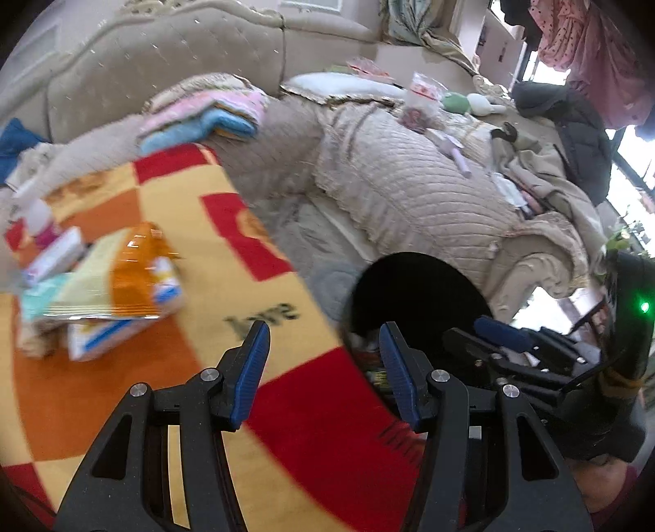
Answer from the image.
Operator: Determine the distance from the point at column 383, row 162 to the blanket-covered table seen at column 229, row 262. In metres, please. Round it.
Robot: 0.73
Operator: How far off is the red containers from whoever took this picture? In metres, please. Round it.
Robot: no red containers in view
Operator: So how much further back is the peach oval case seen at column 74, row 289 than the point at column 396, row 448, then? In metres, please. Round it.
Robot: not in the image
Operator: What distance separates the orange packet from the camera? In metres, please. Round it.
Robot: 0.15
